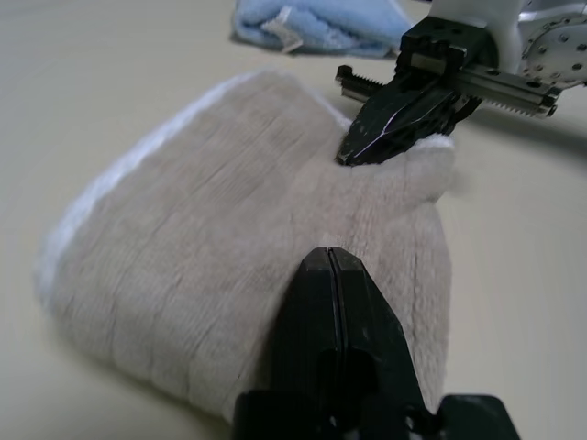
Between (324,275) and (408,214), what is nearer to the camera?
(324,275)

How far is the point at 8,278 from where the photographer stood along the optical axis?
15.6 cm

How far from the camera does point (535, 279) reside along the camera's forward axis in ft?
0.63

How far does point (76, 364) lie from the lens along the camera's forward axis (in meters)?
0.13

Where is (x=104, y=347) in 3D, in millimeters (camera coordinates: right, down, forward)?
(-73, 49, 139)

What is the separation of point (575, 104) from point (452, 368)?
13.82 inches

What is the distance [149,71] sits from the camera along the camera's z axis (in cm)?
30.7

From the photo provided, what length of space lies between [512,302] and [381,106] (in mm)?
123

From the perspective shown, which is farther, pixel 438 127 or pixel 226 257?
pixel 438 127

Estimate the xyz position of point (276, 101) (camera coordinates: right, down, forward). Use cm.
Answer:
(-1.2, -8.2, 24.4)

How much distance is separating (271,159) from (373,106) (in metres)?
0.07

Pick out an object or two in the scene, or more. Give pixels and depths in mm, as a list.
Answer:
- towel (210, 238): 159 mm

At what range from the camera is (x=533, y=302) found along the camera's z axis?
0.18 meters

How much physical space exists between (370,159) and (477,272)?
0.273ft

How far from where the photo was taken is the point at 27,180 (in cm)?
19.9

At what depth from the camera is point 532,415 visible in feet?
0.47

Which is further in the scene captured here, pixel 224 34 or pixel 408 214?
pixel 224 34

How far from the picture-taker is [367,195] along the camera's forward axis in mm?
199
